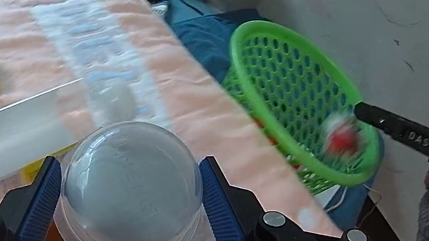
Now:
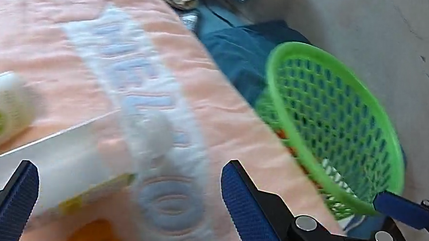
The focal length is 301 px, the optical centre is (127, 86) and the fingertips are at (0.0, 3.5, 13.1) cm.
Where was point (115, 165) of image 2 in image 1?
[78, 133]
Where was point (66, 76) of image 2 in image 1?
[32, 54]
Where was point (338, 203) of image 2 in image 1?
[310, 173]
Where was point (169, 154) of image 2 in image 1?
[132, 124]
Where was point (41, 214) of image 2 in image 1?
[3, 180]
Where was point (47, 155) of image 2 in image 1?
[12, 126]
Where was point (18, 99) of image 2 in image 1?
out of view
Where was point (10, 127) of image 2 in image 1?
out of view
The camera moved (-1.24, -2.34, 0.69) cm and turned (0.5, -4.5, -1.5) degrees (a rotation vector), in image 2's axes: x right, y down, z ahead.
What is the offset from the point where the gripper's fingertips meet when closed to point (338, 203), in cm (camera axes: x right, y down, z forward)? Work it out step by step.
Match in image 1: (310, 173)
Lens distortion: too large to triangulate
Depth ≈ 22.9 cm
Right of the camera ≈ 21.1 cm
Down from the camera ≈ 11.6 cm
Offset = (right, down, depth) - fingertips = (21.1, 11.6, 22.9) - (0.0, 3.5, 13.1) = (21.1, 8.1, 9.8) cm
Between the fingers? no
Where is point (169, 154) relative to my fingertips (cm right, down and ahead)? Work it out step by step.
Match in image 1: (132, 124)
Lens distortion: small
Without the rotation = (132, 124) rotated by (-0.5, 4.5, 1.5) degrees = (155, 127)
Shift in y = 127 - 154 = -27 px
Pixels from centre = 127 - 86 = 41 px
Depth = (focal length · move down - pixels from centre · move ahead) / shift = (301 · (-2.34) - 41 · 0.69) / (-27) = (-704.34 - 28.29) / (-27) = -732.63 / (-27) = 27.1 cm
Right of the camera = (x - centre x) · depth / focal length = (169 - 127) · 27.1 / 301 = 3.8 cm
Down from the camera = (y - centre y) · depth / focal length = (154 - 86) · 27.1 / 301 = 6.1 cm
Offset = (right, down, depth) - fingertips = (3.8, 6.1, 27.1) - (0.0, 3.5, 13.1) = (3.8, 2.6, 14.0) cm
Between the fingers? no
